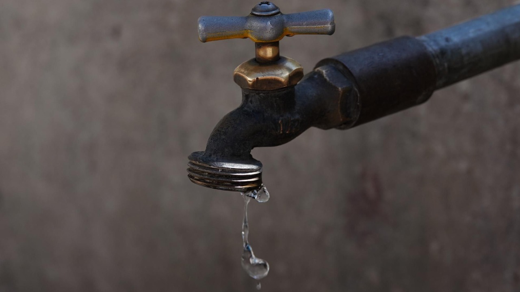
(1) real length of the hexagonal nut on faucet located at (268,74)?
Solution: ~0.024 meters
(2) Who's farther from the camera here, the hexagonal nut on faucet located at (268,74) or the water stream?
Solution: The water stream
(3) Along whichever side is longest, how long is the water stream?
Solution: ~0.042 meters
